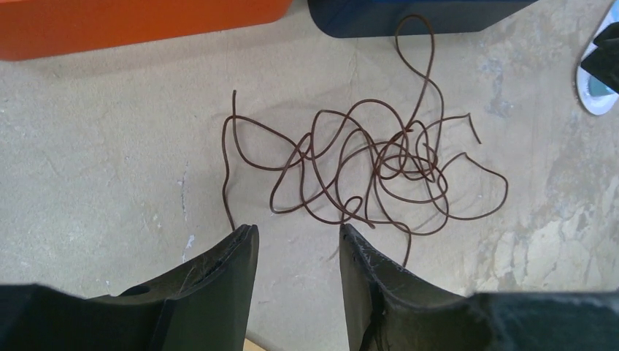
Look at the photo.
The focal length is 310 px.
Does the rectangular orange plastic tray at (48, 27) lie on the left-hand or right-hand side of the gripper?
Left.
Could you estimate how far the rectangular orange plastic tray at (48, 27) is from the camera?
It's roughly 0.146 m from the lens.
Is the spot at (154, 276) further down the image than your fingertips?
Yes.
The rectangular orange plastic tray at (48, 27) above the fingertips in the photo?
Yes.
